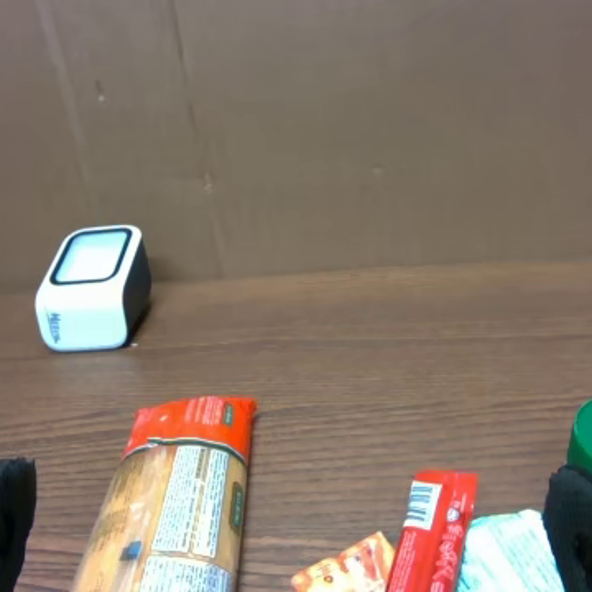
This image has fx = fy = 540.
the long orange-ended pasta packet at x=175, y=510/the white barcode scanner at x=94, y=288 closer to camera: the long orange-ended pasta packet
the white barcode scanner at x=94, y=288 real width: 11.4 cm
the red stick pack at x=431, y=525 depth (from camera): 25.8 cm
